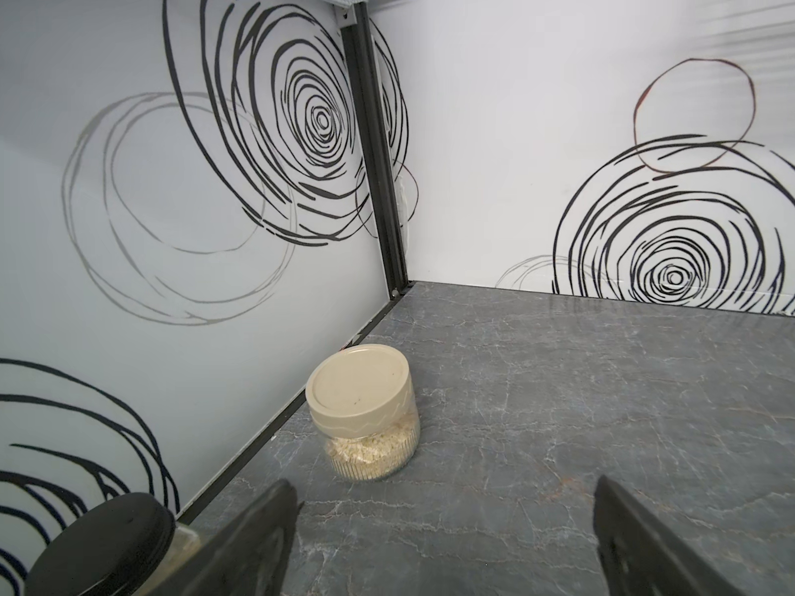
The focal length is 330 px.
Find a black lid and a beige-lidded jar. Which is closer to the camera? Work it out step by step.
Black lid: pixel (106, 553), depth: about 13.3 cm
Beige-lidded jar: pixel (361, 398), depth: about 24.1 cm
Comparison: 13.3 < 24.1
Answer: black lid
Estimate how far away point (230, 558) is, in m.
0.07
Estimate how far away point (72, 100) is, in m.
0.23
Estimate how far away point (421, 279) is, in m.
0.62
